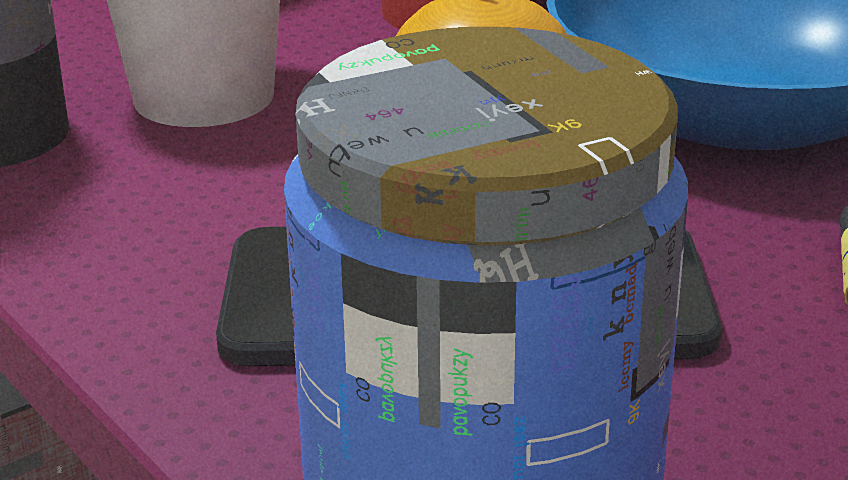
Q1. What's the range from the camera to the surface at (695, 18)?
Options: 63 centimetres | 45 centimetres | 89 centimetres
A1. 63 centimetres

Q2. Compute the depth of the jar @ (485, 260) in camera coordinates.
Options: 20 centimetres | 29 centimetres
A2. 29 centimetres

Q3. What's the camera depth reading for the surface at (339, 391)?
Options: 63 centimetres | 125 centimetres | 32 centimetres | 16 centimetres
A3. 32 centimetres

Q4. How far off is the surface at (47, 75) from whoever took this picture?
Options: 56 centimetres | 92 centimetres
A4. 56 centimetres

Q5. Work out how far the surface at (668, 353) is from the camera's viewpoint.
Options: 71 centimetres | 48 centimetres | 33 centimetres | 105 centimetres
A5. 33 centimetres

